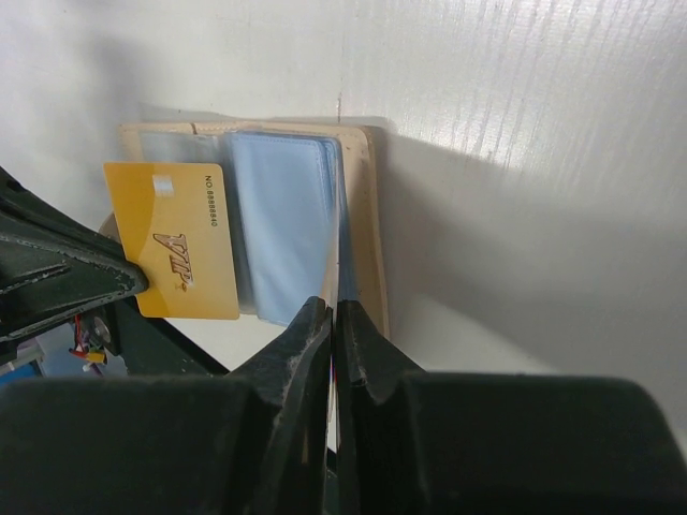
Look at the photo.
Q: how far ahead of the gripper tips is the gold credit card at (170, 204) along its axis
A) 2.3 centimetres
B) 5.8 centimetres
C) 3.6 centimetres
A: B)
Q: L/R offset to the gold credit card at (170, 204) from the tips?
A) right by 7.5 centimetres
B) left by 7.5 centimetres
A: B)
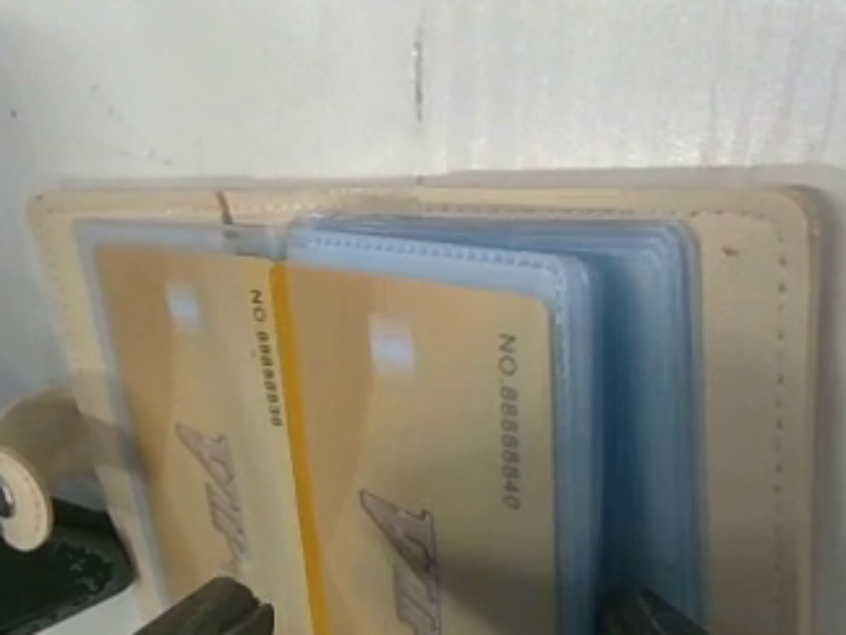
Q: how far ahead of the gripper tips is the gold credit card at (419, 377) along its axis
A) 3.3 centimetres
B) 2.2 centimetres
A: B)
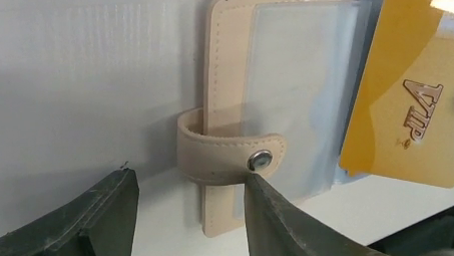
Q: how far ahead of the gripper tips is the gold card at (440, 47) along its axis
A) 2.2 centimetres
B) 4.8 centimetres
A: B)
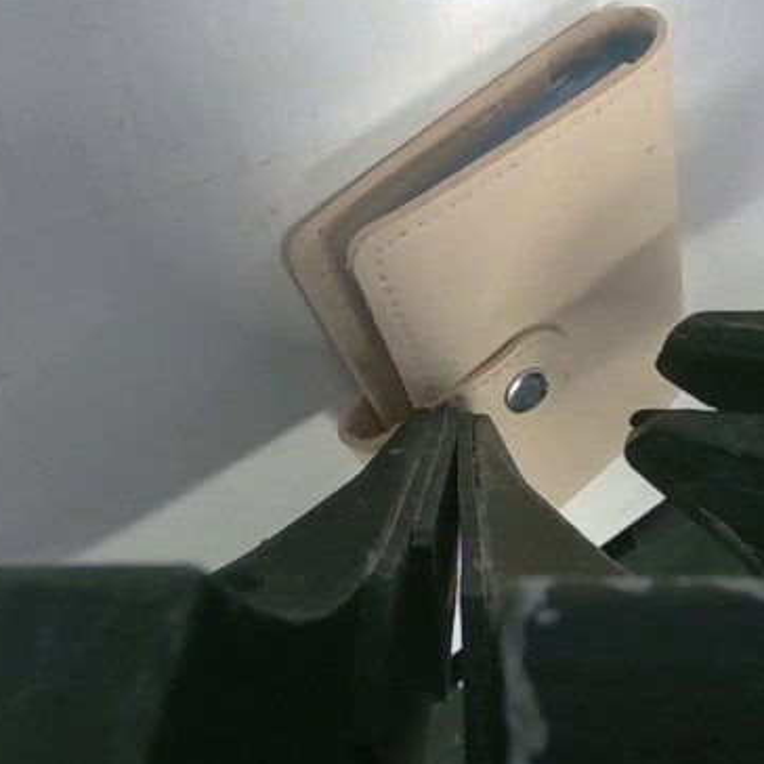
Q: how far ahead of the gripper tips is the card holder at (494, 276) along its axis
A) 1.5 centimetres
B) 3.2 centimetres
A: A)
